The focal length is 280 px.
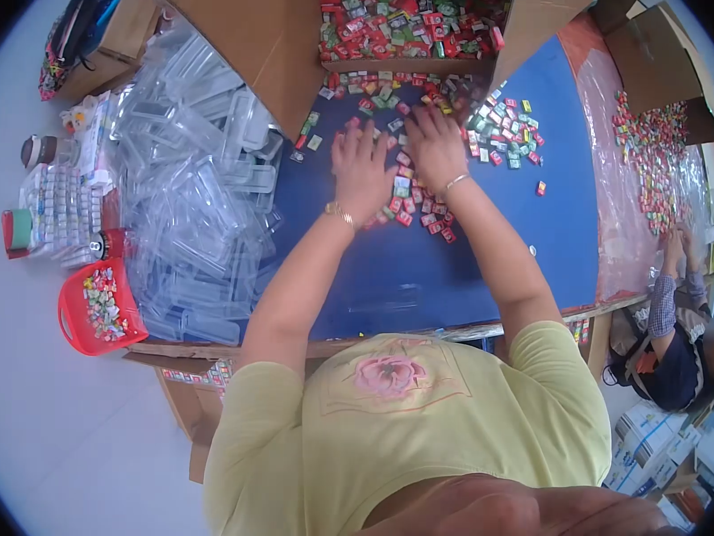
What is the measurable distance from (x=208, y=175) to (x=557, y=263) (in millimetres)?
691

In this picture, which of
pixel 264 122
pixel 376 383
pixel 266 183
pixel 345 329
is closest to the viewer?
pixel 376 383

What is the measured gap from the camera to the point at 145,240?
0.45 m

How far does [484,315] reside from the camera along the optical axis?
487 millimetres

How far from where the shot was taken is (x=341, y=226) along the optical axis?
385mm

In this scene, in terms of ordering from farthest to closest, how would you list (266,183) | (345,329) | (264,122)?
(345,329), (266,183), (264,122)

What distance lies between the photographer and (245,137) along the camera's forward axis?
382 millimetres

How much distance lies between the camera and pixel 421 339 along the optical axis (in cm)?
37.6

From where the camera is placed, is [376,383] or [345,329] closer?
[376,383]

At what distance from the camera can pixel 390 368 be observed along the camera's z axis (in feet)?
0.93

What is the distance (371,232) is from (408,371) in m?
0.26

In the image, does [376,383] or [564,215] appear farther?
[564,215]

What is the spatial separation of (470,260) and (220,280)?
462mm

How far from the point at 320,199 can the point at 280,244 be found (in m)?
0.11

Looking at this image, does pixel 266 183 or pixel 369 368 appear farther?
pixel 266 183

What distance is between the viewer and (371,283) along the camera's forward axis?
48.1cm

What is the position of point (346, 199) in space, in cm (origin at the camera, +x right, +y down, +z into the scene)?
(-1.6, -10.0, 39.5)

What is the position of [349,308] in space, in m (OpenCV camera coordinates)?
(-0.013, 0.073, 0.490)

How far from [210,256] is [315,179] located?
0.784 feet

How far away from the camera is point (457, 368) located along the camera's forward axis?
0.872ft

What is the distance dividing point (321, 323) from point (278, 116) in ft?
1.17

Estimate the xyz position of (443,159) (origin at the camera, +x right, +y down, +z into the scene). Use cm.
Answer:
(13.1, -16.5, 38.1)

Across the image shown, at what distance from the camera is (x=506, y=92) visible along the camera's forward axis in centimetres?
40.6
